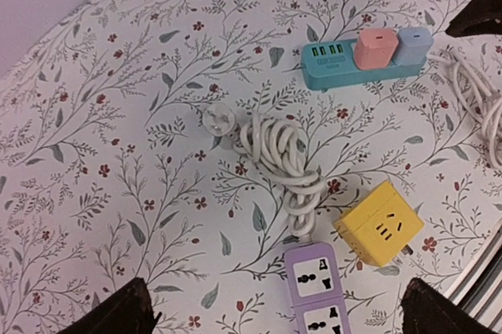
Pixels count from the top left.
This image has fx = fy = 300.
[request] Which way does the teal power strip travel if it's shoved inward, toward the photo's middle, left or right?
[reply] Left
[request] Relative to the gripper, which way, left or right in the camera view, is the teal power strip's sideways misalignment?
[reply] Right
